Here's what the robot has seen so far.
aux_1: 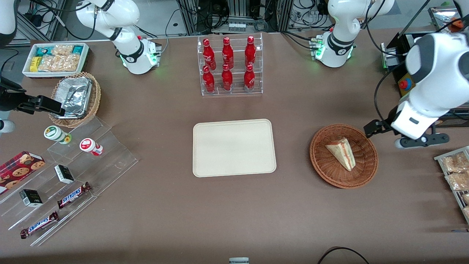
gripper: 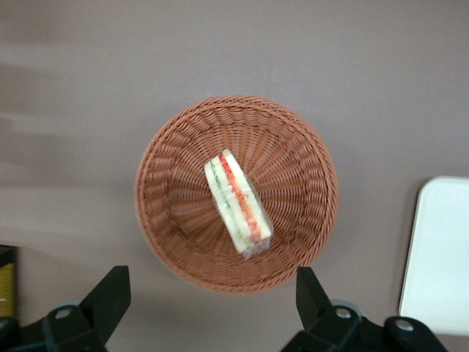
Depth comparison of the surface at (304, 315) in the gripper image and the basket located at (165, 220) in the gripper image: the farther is the basket located at (165, 220) in the gripper image.
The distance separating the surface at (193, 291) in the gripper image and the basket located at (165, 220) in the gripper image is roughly 14.0 cm.
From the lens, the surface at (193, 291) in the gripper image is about 49.1 cm away.
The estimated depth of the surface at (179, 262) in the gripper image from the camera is 43.5 cm.
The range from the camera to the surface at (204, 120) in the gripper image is 41.5 cm.
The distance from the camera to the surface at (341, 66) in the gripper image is 43.2 cm.
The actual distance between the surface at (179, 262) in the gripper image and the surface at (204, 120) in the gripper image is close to 21.7 cm.
